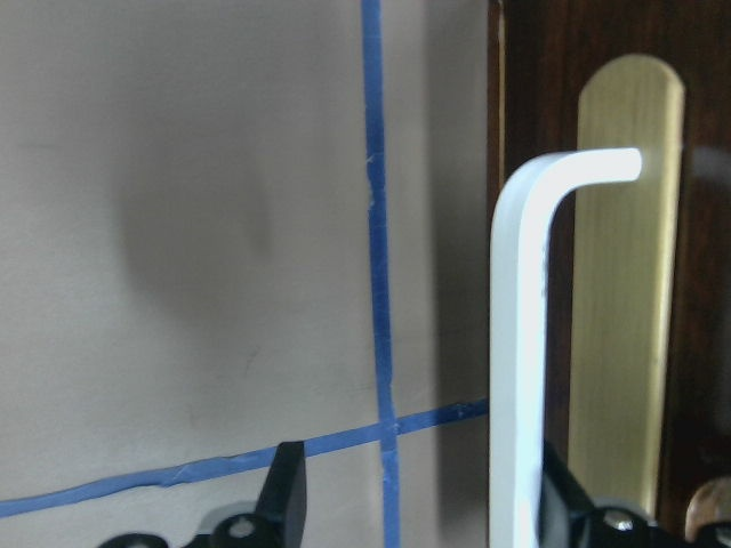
Operator: If I drew a straight line from the surface at (564, 82) to the surface at (158, 344), how long would it be? Reply in plain English.
Robot: Taking depth into account, the surface at (564, 82) and the surface at (158, 344) are 20.3 cm apart.
Operator: How far is the surface at (158, 344) from me, looking through this camera? Reply in plain English.
Robot: From the viewpoint of this photo, the surface at (158, 344) is 24.5 cm away.
Operator: Camera-to-surface at (695, 101) range? Reply in plain English.
Robot: Measured from the camera, the surface at (695, 101) is 14.1 cm away.
Operator: closer one? the surface at (22, 508) / the surface at (564, 82)
Reply in plain English.
Robot: Of the surface at (22, 508) and the surface at (564, 82), the shallower in depth is the surface at (564, 82).
Operator: What is the distance between the camera and the surface at (640, 25)? Reply in plain English.
Robot: The surface at (640, 25) is at a depth of 15.5 cm.
